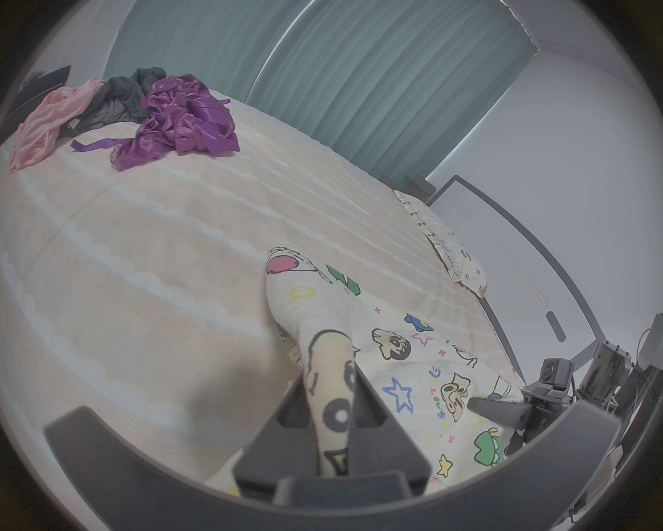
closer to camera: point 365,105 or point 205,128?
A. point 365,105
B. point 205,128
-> B
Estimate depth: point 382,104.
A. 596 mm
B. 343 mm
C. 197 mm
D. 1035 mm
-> D
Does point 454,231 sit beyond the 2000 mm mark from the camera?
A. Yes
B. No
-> B
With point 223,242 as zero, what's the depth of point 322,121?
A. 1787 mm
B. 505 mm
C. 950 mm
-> C
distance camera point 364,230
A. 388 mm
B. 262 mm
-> A
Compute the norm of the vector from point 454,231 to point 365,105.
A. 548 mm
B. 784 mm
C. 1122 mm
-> C
